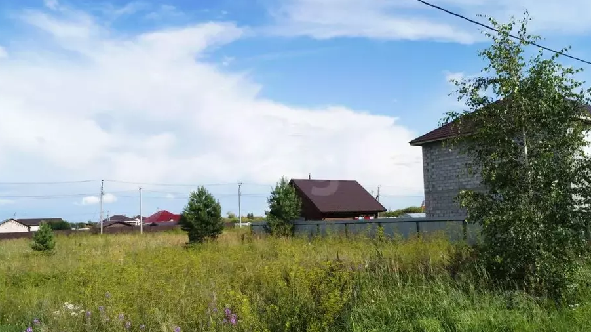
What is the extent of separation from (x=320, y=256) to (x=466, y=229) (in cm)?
581

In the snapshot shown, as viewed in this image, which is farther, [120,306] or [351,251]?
[351,251]

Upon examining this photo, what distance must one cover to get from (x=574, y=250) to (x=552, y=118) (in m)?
1.92

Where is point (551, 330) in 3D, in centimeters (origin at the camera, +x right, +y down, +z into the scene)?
(278, 179, 512)

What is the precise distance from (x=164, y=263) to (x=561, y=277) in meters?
6.23

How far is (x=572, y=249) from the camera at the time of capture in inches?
261

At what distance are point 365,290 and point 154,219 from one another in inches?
2891

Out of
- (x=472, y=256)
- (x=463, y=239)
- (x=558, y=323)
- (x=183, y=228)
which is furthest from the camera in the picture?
(x=183, y=228)

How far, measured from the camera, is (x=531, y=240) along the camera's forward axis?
20.7 ft

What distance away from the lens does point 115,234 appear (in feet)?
112

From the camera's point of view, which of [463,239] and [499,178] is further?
[463,239]

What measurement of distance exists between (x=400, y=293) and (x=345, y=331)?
3.54 feet

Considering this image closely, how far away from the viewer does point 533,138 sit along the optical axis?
22.2 ft

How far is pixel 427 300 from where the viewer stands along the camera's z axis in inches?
221

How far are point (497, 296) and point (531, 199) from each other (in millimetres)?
1513

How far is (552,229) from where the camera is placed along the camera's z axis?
648cm

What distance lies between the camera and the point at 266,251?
40.8 feet

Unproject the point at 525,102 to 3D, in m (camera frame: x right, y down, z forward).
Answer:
(3.23, -0.89, 6.60)

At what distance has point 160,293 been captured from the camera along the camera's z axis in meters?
6.06

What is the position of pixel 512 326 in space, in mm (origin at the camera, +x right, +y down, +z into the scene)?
(2344, 1731, 5072)

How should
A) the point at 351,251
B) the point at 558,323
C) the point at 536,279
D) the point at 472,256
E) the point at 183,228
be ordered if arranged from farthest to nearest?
the point at 183,228 → the point at 351,251 → the point at 472,256 → the point at 536,279 → the point at 558,323

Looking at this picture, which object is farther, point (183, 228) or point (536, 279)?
point (183, 228)

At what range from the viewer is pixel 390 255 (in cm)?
814
